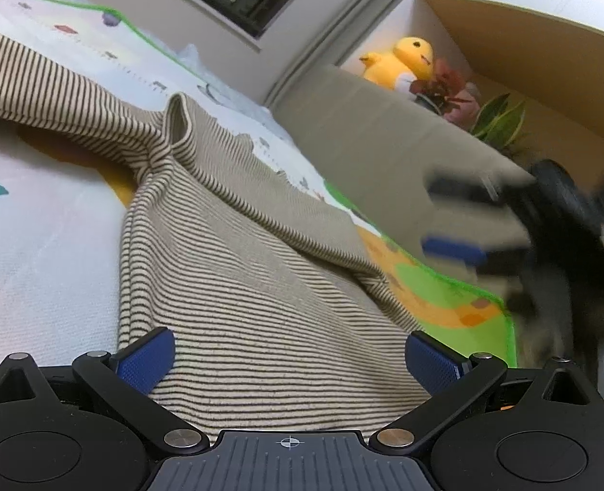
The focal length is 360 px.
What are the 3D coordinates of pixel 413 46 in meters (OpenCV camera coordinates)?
(0.436, -0.770, 1.202)

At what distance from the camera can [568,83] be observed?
92.0 cm

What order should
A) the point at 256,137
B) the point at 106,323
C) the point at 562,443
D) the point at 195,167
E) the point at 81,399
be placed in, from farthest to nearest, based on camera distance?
the point at 256,137 → the point at 195,167 → the point at 106,323 → the point at 81,399 → the point at 562,443

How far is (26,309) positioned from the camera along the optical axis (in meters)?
0.099

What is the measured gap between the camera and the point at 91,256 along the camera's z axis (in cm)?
14.4

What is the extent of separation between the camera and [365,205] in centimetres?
85.3

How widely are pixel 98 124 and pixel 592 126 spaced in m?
1.497

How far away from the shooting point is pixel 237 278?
0.201 metres

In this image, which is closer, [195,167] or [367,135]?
[195,167]

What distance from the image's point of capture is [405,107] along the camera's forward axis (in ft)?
2.980

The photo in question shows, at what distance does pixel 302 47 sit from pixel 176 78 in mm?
1626

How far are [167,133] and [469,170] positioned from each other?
0.652 metres

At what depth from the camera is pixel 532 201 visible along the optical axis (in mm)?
181

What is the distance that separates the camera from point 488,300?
559mm

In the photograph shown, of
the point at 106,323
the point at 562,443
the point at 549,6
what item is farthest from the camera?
the point at 549,6

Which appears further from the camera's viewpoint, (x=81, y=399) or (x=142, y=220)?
(x=142, y=220)

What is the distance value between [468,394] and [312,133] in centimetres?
114.2

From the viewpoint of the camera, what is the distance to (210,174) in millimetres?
252

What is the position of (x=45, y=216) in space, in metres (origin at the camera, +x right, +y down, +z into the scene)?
(-0.120, -0.014, 0.138)

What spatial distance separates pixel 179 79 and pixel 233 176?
0.445 meters

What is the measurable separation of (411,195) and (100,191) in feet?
2.282

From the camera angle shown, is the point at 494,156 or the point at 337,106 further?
the point at 337,106

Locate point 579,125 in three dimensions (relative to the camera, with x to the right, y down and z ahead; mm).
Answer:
(1076, -465, 1035)
